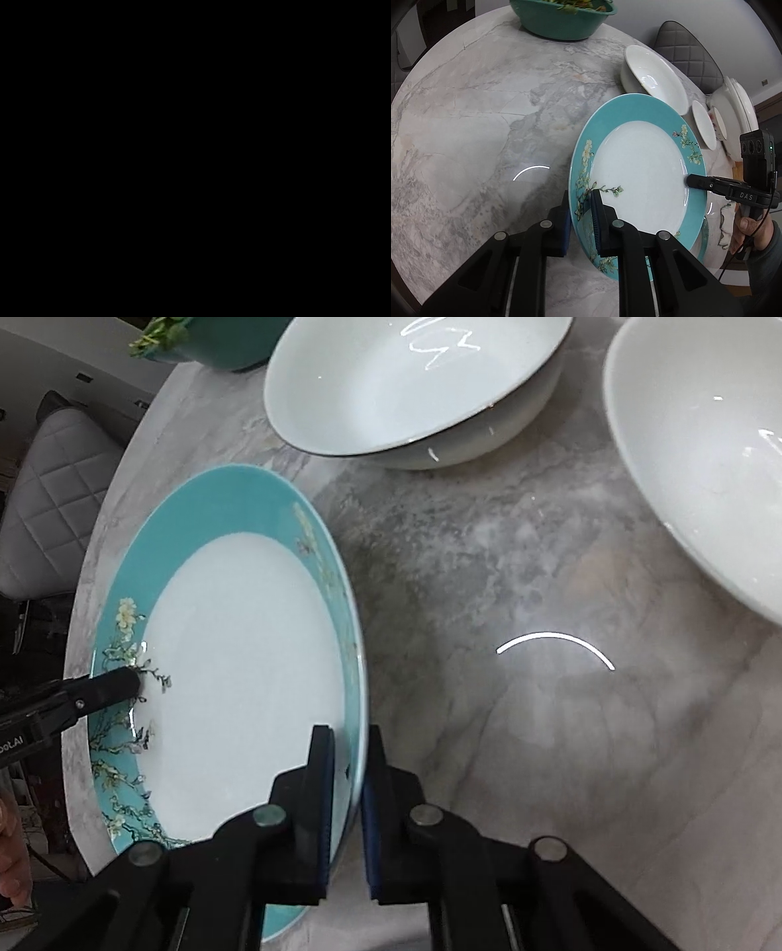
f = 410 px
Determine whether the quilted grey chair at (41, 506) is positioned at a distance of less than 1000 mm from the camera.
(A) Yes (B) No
A
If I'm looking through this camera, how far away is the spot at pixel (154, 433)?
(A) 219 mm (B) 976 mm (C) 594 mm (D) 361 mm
D
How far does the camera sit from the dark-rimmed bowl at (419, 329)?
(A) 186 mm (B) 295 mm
A
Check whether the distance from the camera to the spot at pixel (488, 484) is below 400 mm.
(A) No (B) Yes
B
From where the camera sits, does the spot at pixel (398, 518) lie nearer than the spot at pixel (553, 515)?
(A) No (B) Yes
A
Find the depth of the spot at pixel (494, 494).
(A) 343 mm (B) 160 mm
B
